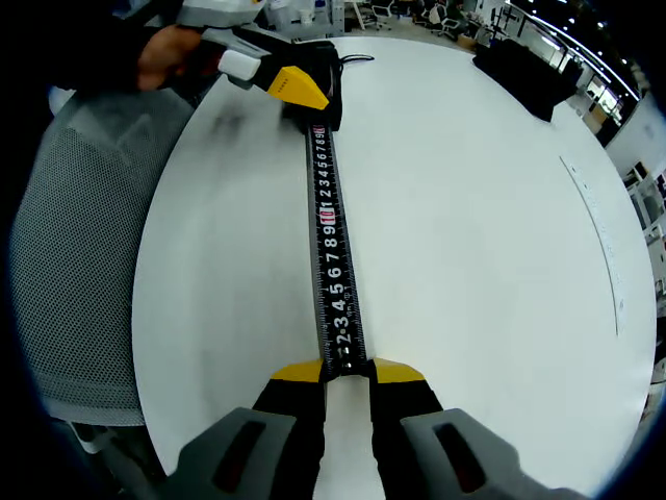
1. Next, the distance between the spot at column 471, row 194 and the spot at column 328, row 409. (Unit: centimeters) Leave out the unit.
20.1
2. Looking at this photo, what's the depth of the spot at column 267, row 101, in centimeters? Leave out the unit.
22.5
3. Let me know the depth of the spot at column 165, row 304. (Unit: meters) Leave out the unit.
0.141
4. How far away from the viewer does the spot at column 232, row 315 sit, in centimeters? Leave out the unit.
13.8
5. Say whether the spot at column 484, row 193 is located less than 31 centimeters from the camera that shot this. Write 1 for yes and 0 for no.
1
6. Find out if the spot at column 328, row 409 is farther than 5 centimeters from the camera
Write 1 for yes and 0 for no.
1
